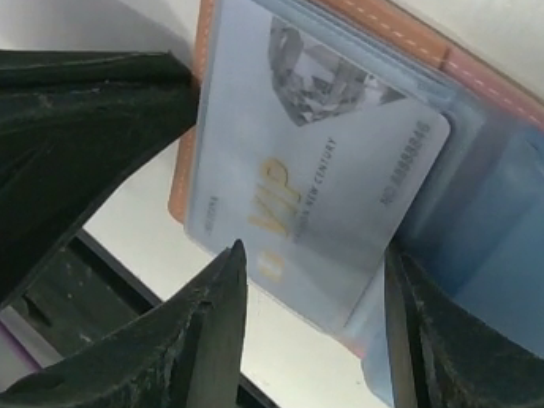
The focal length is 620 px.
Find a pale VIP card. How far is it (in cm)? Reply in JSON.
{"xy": [315, 152], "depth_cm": 13.8}
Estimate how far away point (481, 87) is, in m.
0.115
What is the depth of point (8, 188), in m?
0.143
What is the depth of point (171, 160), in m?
0.193
